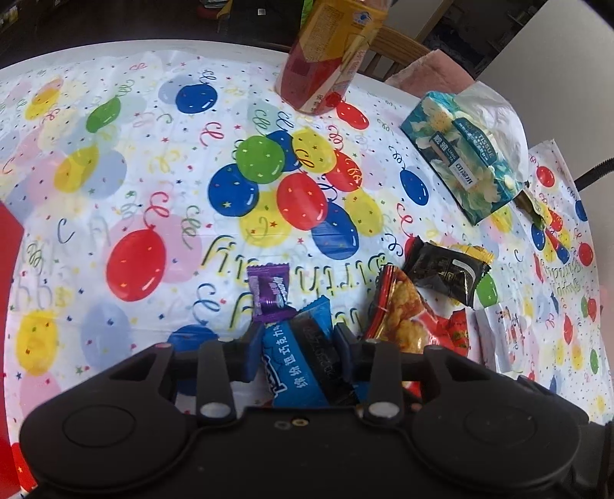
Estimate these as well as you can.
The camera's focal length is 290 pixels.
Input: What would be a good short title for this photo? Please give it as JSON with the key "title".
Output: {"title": "Robot Gripper Among Snacks on a Birthday Tablecloth"}
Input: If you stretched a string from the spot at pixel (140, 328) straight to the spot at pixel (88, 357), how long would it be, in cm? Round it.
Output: 4 cm
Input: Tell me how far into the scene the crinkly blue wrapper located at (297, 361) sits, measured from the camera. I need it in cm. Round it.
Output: 13 cm
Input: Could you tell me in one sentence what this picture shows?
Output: A black gripper reaches over a table with a colourful party-patterned cover, where several wrapped snacks, a tissue pack and a bottle of reddish liquid are laid out.
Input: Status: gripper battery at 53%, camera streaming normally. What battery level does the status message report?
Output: 53%
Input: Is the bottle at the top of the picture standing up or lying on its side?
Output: Standing upright
